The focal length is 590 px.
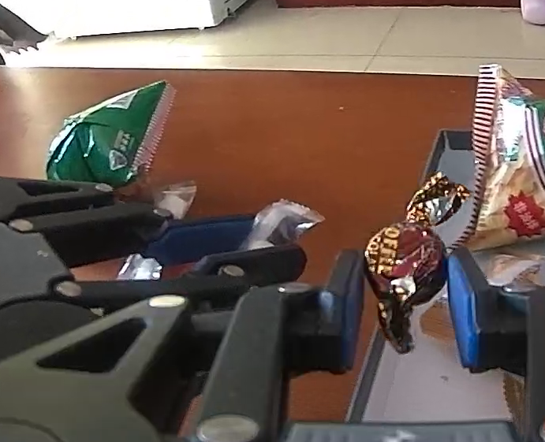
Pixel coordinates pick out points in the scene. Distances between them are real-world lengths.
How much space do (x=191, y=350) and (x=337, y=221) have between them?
308 mm

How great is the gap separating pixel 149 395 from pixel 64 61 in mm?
2347

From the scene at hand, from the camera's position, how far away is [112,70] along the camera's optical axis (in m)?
0.703

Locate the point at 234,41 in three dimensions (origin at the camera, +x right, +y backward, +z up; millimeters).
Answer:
(-142, -1950, 609)

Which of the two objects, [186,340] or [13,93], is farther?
[13,93]

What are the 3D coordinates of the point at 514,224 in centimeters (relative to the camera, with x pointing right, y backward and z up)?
(12.8, -29.5, -0.4)

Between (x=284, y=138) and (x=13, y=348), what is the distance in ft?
1.241

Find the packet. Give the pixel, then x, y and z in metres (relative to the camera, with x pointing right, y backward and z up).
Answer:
[283,223], at (0.005, -0.251, -0.001)

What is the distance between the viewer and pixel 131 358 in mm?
78

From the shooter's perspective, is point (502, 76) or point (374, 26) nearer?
point (502, 76)

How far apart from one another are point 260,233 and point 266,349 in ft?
0.552

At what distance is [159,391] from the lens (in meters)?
0.078

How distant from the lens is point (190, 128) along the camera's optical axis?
21.31 inches

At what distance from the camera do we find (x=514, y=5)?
5.644 feet

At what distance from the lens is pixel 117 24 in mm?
2214

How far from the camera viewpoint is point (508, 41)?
1.549 m

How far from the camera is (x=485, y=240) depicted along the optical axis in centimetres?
30.8

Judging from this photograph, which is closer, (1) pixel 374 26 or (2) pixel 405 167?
(2) pixel 405 167
